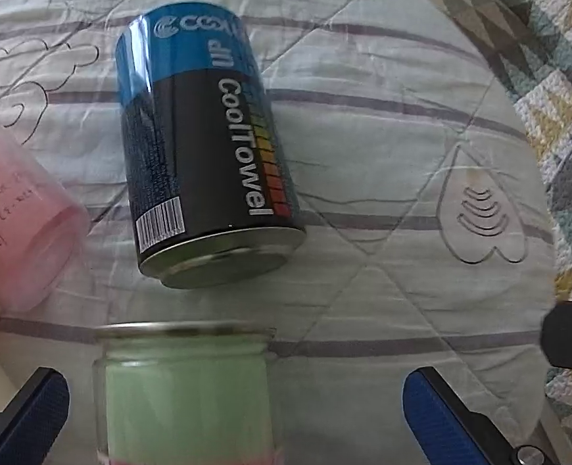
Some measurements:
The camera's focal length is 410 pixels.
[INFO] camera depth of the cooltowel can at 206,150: 12.9 cm
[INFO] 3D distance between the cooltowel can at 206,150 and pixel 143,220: 3.1 cm
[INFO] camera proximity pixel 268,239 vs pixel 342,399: Pixel 268,239
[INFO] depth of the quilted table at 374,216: 19.3 cm
